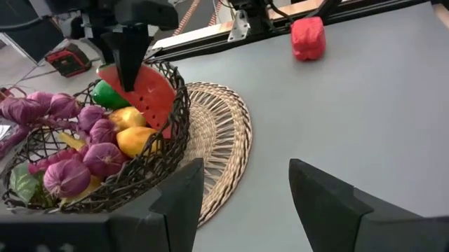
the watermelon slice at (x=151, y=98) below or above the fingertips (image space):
above
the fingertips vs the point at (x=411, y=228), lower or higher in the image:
higher
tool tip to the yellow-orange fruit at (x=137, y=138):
11.5 inches
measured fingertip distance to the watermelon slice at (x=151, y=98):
10.5 inches
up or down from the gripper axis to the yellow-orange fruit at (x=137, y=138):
down
